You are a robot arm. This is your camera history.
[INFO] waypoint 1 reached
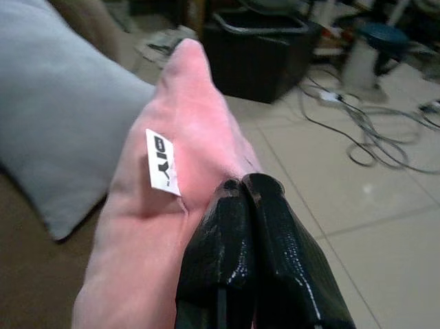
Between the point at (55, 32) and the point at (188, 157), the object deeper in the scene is the point at (55, 32).
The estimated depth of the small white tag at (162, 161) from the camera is 13 cm.
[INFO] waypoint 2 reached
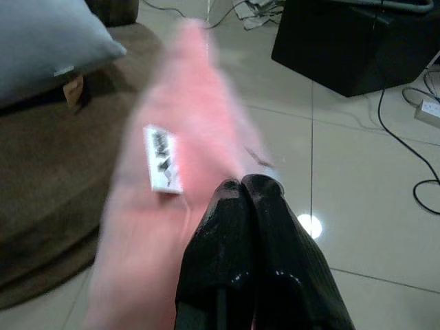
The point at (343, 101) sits 113 cm from the camera.
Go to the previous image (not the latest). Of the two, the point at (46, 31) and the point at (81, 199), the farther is the point at (46, 31).
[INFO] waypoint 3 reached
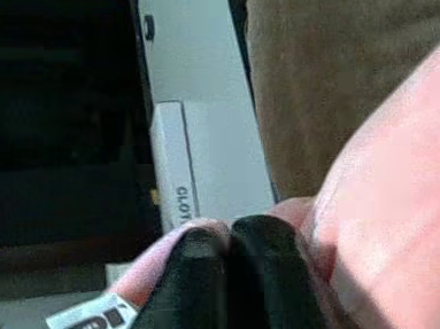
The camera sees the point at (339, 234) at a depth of 9 cm.
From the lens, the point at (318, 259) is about 9 cm away.
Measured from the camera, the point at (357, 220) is 9 cm away.
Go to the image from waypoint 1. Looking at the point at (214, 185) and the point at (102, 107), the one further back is the point at (102, 107).
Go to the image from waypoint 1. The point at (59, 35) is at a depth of 41 cm.
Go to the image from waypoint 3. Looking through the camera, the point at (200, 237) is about 8 cm away.
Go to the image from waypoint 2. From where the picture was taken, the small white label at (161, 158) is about 13 cm away.
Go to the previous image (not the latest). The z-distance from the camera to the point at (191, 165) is 13 cm.
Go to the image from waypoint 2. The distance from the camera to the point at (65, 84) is 45 cm.
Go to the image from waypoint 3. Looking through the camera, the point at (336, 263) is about 8 cm away.
